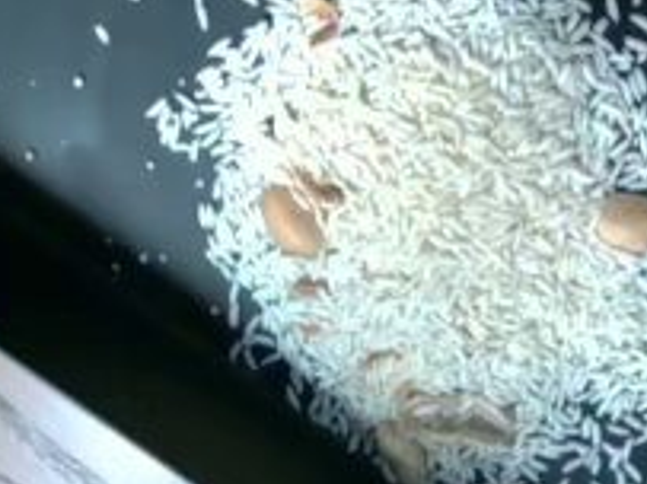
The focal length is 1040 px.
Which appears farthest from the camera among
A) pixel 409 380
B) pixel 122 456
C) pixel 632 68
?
pixel 122 456

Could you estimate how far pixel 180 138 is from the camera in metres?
0.248

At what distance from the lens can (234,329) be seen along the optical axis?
0.261 m

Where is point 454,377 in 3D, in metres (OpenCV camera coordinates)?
(0.032, 0.033, 0.251)

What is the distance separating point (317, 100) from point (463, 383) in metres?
0.077

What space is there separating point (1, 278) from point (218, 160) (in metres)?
0.058

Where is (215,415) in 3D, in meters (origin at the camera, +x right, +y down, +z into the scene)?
(-0.026, 0.043, 0.255)

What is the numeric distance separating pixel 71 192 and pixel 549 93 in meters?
0.117

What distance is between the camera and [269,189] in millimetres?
246

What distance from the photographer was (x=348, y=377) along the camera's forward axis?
0.847ft

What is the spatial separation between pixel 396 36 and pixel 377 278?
5.7 cm

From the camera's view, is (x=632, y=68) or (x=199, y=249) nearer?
(x=632, y=68)

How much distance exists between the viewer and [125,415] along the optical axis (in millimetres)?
236

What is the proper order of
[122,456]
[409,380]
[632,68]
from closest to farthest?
[632,68] → [409,380] → [122,456]

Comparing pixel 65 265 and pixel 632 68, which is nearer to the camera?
pixel 632 68

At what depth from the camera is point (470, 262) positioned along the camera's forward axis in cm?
24.1

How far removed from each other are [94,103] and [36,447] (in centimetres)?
9.7

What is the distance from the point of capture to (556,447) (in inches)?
10.15

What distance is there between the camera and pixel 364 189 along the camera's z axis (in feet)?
0.790

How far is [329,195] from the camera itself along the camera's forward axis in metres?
0.242

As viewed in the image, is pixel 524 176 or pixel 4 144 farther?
pixel 4 144

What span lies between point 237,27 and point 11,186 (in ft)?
0.229

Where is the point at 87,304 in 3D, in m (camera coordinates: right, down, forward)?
(-0.058, 0.015, 0.258)
